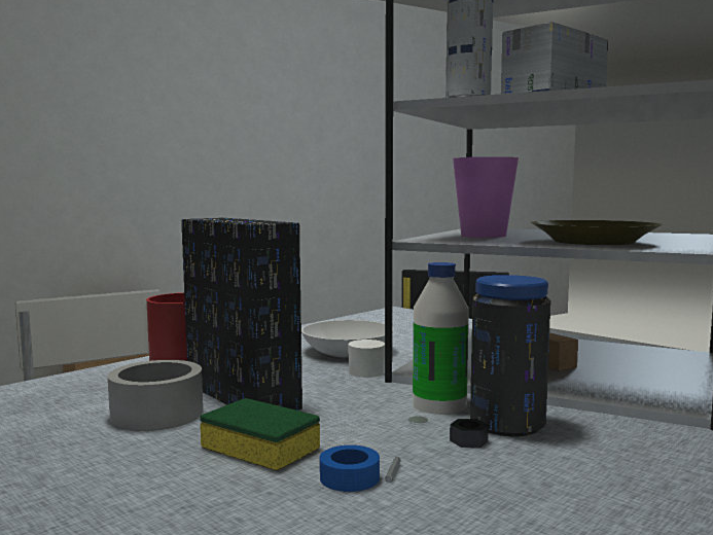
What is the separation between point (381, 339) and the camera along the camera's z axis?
92.4cm

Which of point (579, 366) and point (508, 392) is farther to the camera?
point (579, 366)

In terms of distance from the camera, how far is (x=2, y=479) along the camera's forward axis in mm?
552

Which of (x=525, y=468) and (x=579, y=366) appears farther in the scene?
(x=579, y=366)

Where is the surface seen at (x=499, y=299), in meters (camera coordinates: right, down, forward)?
(0.137, 0.031, 0.629)

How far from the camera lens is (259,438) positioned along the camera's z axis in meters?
0.573

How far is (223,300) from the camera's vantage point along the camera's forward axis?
724 millimetres

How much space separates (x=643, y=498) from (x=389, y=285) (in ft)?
1.253

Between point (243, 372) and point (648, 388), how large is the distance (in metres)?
0.466

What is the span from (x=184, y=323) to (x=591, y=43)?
59.2 centimetres

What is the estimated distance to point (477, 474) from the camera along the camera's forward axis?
1.826 feet

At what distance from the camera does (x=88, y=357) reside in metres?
2.046

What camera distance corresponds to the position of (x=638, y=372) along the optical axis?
82.4 centimetres

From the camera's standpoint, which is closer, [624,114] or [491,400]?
[491,400]

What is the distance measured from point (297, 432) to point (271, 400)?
0.386 ft

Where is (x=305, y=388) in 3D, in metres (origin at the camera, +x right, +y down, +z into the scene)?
(-0.063, 0.148, 0.800)

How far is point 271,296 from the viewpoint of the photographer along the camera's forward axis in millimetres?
685
